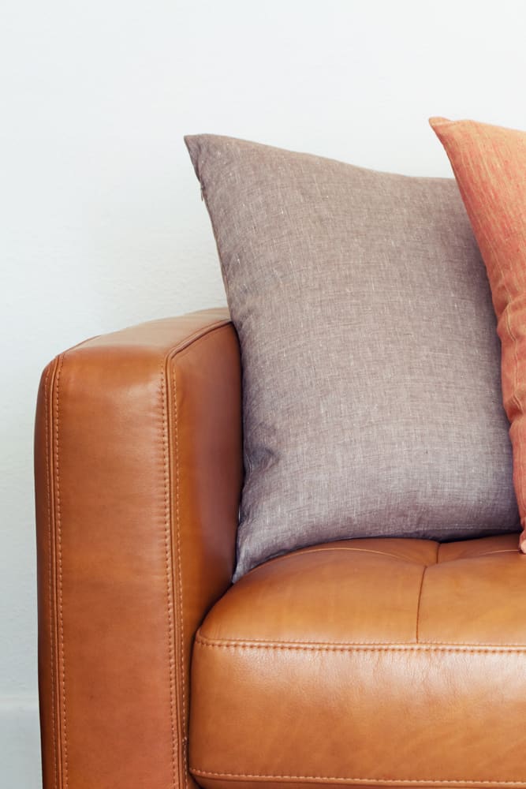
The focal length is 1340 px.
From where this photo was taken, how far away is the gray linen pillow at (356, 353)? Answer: 1.49 metres.
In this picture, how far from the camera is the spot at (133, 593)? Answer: 1.28 metres.
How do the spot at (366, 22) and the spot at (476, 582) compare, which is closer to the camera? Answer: The spot at (476, 582).
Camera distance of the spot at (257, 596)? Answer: 1.32 metres.
